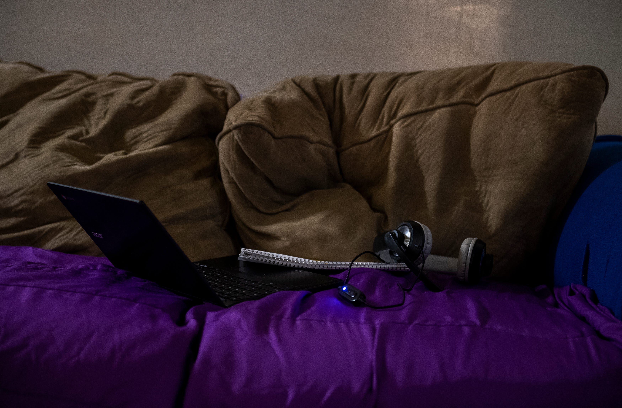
(1) How much distance separates the camera from the headphone near (417, 254)? I need it in cm. Use a full sentence.
Solution: The distance from the camera to the headphone near (417, 254) comes out to 68.8 centimeters.
(2) The headphone near (417, 254) from the spiral notebook near (310, 263), distance? I need it in cm. Use a full sentence.
Solution: In the real scene, the headphone near (417, 254) and the spiral notebook near (310, 263) are separated by 16.2 centimeters, point to point.
(3) Depth of the couch cushion near (409, 158) from the viewer? I need it in cm. Use a full sentence.
Solution: Along the camera's viewing axis, the couch cushion near (409, 158) is 86.3 centimeters out.
(4) What is the direct line distance between the couch cushion near (409, 158) and the laptop keyboard near (237, 285)? I need it in cm. Use a full sentence.
Solution: The straight-line distance between the couch cushion near (409, 158) and the laptop keyboard near (237, 285) is 41.0 centimeters.
